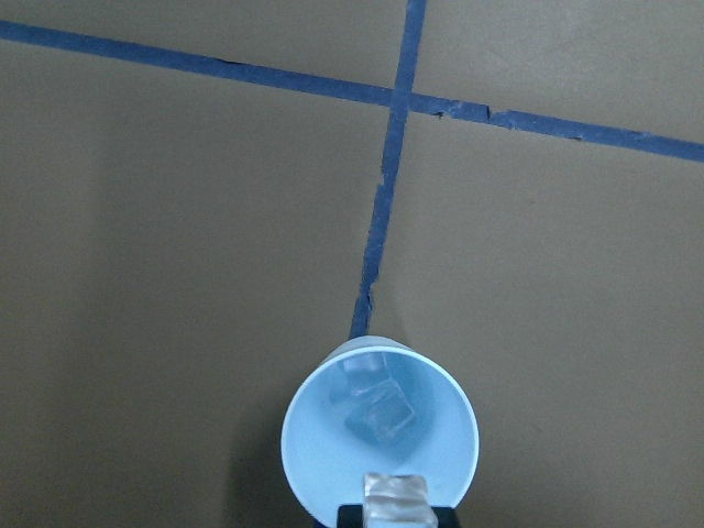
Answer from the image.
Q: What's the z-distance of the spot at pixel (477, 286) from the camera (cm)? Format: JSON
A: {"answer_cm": 27.8}
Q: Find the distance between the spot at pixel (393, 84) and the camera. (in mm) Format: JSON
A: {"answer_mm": 274}
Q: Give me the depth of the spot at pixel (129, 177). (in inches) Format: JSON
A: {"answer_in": 10.9}
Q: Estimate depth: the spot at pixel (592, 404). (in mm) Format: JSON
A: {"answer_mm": 280}
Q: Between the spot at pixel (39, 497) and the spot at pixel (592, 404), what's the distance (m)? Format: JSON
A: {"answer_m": 0.311}
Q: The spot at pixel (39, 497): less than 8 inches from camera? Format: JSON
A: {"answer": false}
